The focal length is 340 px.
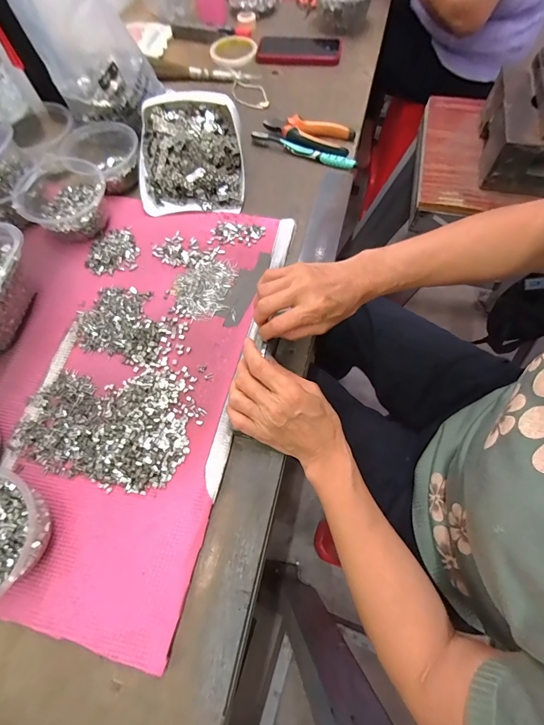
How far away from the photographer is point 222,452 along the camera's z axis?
0.359 m

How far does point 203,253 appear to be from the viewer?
469mm

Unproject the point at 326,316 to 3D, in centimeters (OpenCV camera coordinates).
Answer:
(5.5, -4.7, 34.3)

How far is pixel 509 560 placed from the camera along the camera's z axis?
0.227 metres

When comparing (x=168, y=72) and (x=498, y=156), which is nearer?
(x=498, y=156)

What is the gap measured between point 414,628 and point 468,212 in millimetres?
580

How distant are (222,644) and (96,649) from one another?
11.0 cm

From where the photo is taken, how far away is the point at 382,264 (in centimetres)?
35.8

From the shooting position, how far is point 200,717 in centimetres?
28.2

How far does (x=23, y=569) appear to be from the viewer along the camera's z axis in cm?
29.9

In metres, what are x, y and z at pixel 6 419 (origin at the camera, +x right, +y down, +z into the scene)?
(-0.302, 0.065, 0.383)

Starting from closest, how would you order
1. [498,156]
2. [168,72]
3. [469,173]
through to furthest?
[498,156] < [469,173] < [168,72]

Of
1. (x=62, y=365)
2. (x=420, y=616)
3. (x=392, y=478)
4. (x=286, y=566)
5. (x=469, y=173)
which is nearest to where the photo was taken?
(x=420, y=616)

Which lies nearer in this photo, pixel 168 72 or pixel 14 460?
pixel 14 460

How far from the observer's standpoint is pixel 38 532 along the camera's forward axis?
313 mm

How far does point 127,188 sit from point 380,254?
412mm

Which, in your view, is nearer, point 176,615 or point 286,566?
point 176,615

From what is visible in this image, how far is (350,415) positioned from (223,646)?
312mm

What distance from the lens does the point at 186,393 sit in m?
0.388

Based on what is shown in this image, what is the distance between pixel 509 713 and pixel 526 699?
0.015m

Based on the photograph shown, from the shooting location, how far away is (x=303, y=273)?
0.343m

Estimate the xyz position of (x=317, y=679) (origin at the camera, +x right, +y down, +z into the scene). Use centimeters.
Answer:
(7.0, 49.2, 52.3)

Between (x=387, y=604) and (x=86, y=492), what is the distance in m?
0.308
